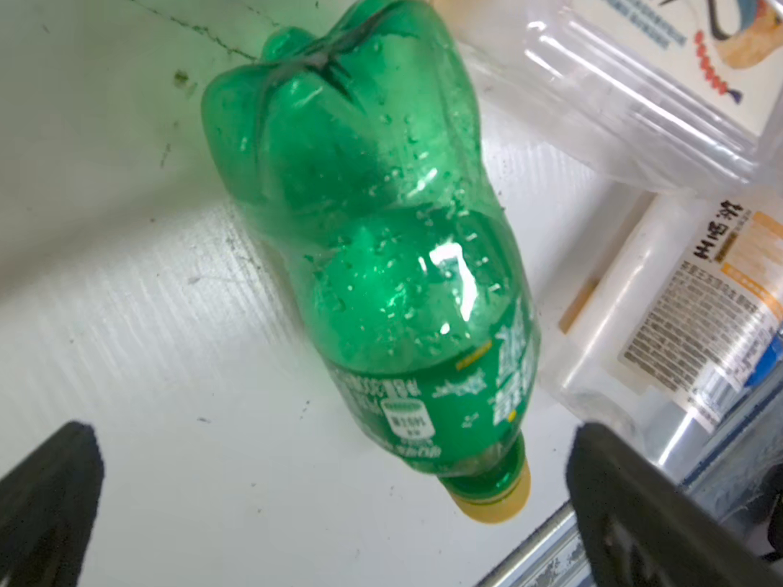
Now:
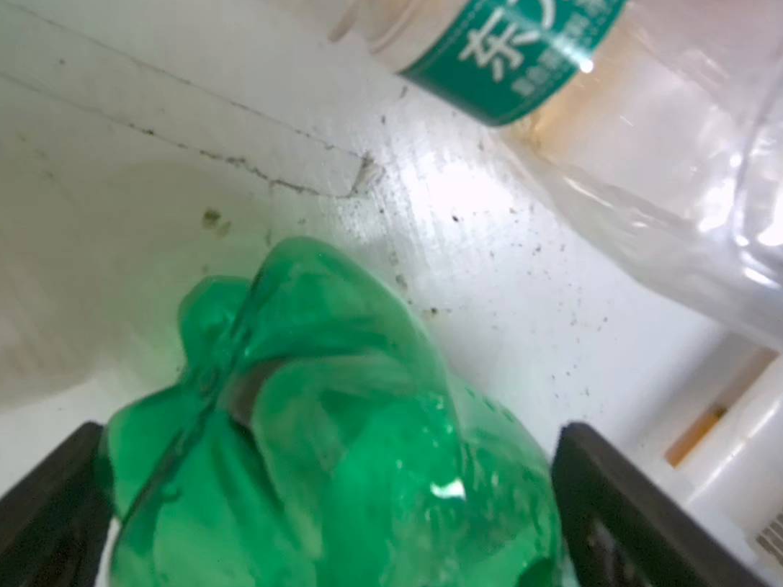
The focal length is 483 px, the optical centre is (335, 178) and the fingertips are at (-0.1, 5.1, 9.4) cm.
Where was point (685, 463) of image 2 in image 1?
[572, 330]
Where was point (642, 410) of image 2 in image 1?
[537, 281]
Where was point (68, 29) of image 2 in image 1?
out of view
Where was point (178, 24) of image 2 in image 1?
out of view
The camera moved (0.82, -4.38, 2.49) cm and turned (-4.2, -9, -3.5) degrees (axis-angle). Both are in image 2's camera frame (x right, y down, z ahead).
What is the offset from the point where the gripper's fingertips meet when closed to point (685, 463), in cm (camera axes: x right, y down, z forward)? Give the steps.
Same point in image 1: (572, 330)
Lens distortion: small
Without the rotation = (572, 330) rotated by (4.2, 9, 3.5) degrees = (658, 322)
Parallax in y = 322 - 463 = -141 px
Pixels from centre = 322 - 178 = 144 px
Depth = (focal length * move down - pixels from centre * move ahead) / parallax = (483 * (-4.38) - 144 * 2.49) / (-141) = (-2115.54 - 358.56) / (-141) = -2474.1 / (-141) = 17.5 cm
Right of the camera: about 12.7 cm
Down from the camera: about 9.7 cm
From the fingertips = (right, down, depth) - fingertips = (12.7, 9.7, 17.5) - (-0.1, 5.1, 9.4) = (12.8, 4.6, 8.1) cm
Between the fingers? no
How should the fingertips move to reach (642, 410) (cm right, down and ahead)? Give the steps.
Same point in image 1: (537, 281)
Lens distortion: small
Without the rotation = (537, 281) rotated by (4.2, 9, 3.5) degrees = (623, 267)
Parallax in y = 267 - 410 = -143 px
Pixels from centre = 267 - 178 = 89 px
Depth = (focal length * move down - pixels from centre * move ahead) / parallax = (483 * (-4.38) - 89 * 2.49) / (-143) = (-2115.54 - 221.61) / (-143) = -2337.15 / (-143) = 16.3 cm
Right of the camera: about 10.3 cm
Down from the camera: about 7.4 cm
From the fingertips = (right, down, depth) - fingertips = (10.3, 7.4, 16.3) - (-0.1, 5.1, 9.4) = (10.4, 2.3, 6.9) cm
Between the fingers? no
